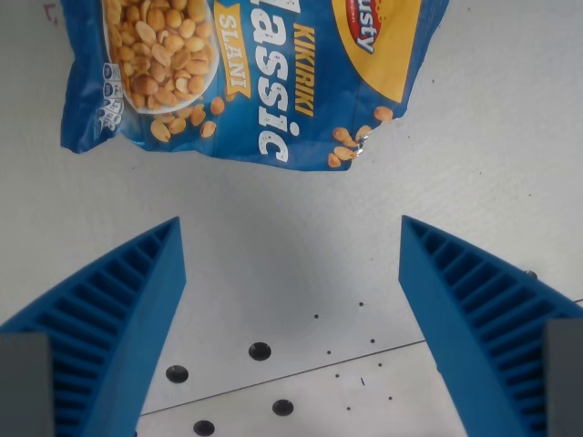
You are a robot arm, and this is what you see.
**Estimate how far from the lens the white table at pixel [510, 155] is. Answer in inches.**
I'd estimate 14.7 in.

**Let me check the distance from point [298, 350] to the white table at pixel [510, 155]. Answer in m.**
Straight line: 0.214 m.

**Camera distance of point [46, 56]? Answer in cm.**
Around 34.4 cm.

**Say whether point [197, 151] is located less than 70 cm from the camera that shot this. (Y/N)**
Y

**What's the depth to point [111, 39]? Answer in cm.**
I'd say 31.3 cm.

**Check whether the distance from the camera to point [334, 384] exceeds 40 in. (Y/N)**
N

